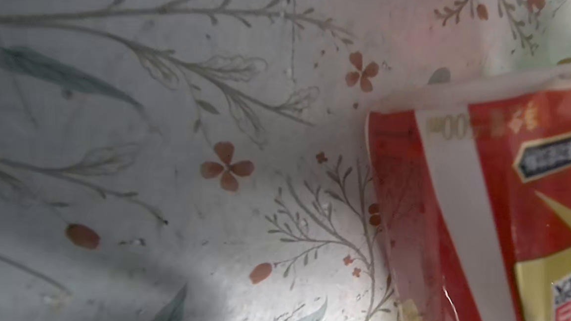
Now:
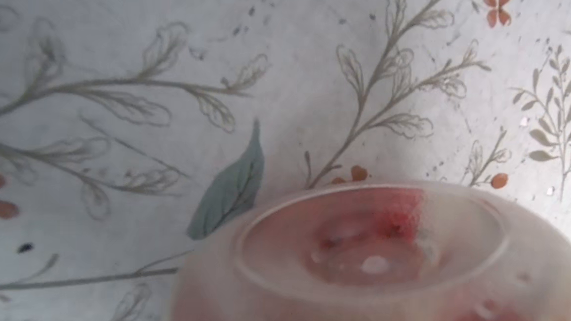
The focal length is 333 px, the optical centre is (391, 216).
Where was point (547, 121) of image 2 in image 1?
out of view
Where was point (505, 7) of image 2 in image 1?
out of view
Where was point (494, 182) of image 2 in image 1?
out of view
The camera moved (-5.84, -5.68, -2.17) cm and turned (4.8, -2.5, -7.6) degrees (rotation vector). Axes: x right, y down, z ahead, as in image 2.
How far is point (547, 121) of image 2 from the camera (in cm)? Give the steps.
Match in image 1: out of view, so can't triangulate
Depth by eye: about 13.2 cm
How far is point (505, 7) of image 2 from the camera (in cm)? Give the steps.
Match in image 1: out of view, so can't triangulate
Depth by eye: about 11.4 cm
